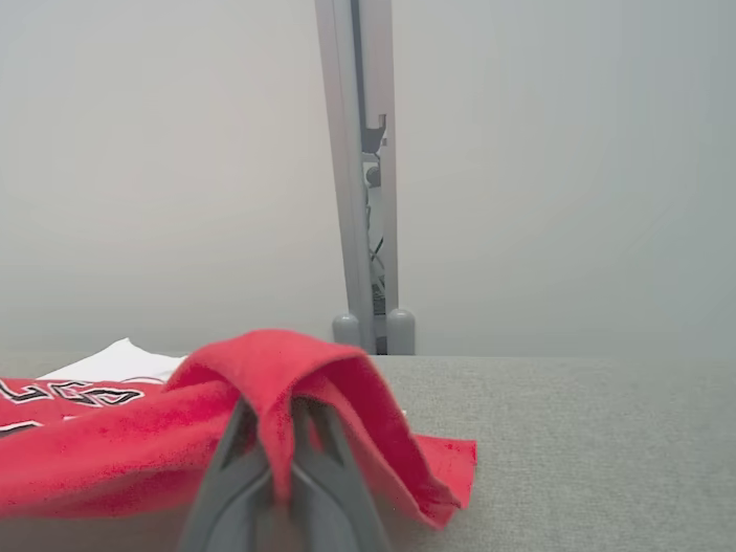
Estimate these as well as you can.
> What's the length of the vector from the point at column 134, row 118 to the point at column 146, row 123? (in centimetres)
1.5 cm
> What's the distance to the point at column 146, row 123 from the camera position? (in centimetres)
62.1 cm
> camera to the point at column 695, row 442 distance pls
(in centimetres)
35.5 cm
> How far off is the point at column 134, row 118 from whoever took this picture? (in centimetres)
61.9 cm
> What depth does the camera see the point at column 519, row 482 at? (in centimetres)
32.1 cm
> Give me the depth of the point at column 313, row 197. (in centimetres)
65.6 cm
